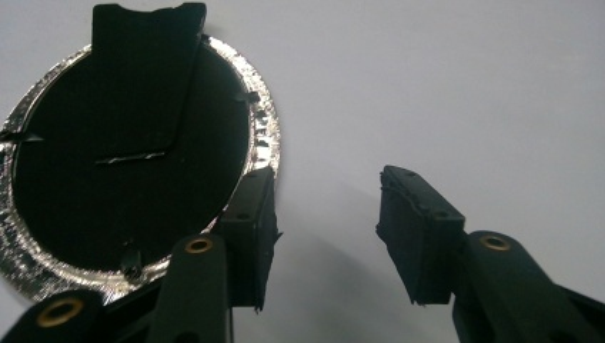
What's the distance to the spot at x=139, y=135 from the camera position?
0.158 m
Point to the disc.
x=127, y=156
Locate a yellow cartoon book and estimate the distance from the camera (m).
not in view
